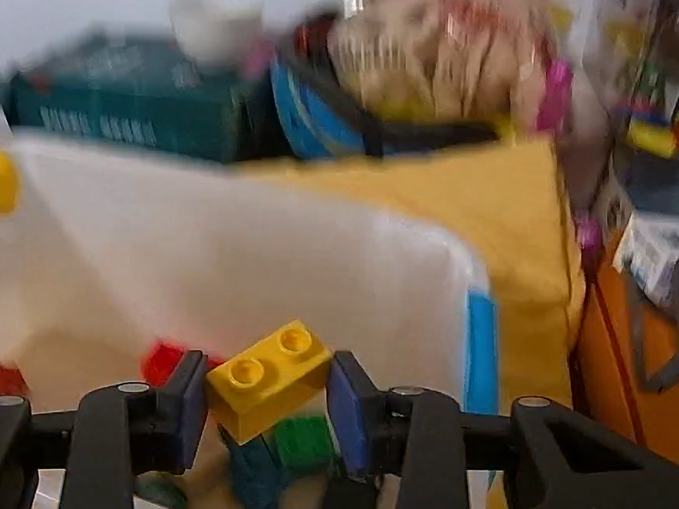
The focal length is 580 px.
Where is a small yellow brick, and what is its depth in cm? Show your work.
Pixel: (271, 378)
Endpoints: (250, 347), (290, 413)
Size in the image = √((290 − 250)² + (413 − 347)²) = 77 px
Physical size ≈ 1.9 cm
Distance = focal length × physical size ÷ size in the image = 580 × 1.9 ÷ 77 = 14.3 cm
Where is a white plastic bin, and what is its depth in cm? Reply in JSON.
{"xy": [121, 249], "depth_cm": 32.0}
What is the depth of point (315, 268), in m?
0.29
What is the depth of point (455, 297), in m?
0.25
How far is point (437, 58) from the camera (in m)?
0.47
